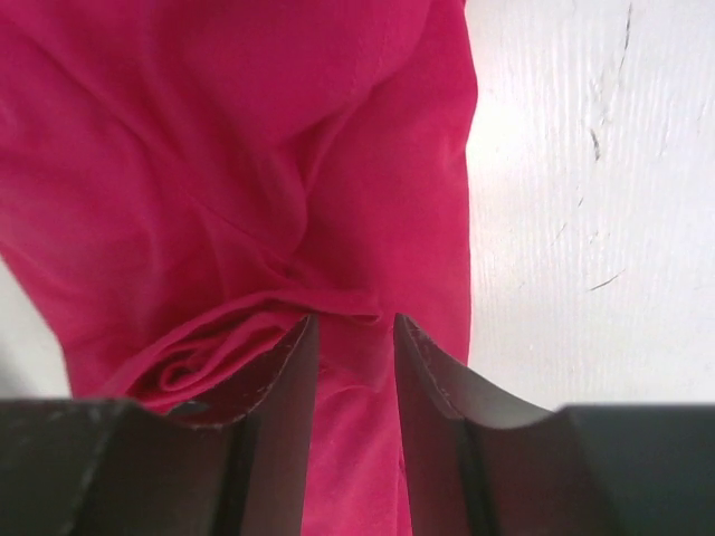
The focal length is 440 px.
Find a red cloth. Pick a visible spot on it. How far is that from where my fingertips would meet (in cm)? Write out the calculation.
Where the fingertips would meet: pixel (354, 315), depth ≈ 14.9 cm
Red cloth: pixel (225, 170), depth ≈ 14.9 cm
Forward = object depth − fingertip depth = 14.9 − 14.9 = 0.0 cm
Right of the fingertips ≈ -4.4 cm
Down from the fingertips ≈ -5.0 cm
Straight-line distance = √(forward² + right² + down²) = √(0.0² + (-4.4)² + (-5.0)²) = 6.7 cm
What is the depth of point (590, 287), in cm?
20.9
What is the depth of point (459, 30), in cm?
14.3
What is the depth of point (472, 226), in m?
0.191
